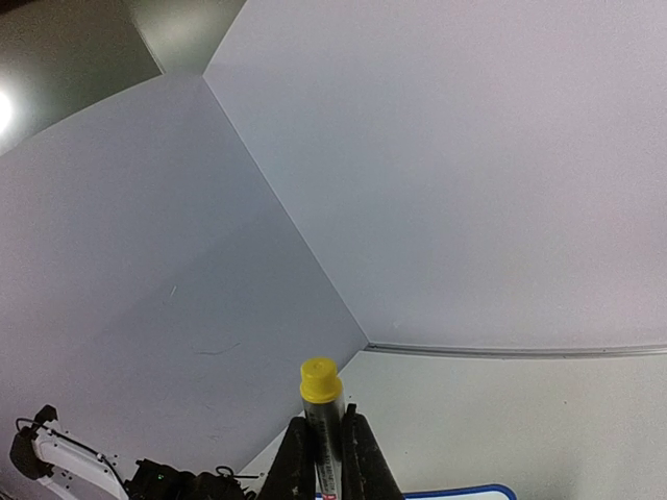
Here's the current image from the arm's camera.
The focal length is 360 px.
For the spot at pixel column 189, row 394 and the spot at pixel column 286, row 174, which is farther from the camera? The spot at pixel column 286, row 174.
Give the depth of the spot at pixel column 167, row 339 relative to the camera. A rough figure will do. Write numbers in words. Seventy-five centimetres.
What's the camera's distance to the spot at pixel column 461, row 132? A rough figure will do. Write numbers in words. Fifty-one centimetres.
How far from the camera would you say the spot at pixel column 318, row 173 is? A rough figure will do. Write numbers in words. Eighty centimetres.
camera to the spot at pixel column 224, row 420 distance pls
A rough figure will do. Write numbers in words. Seventy-nine centimetres.
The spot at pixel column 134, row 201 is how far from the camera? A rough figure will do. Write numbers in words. Seventy-six centimetres.
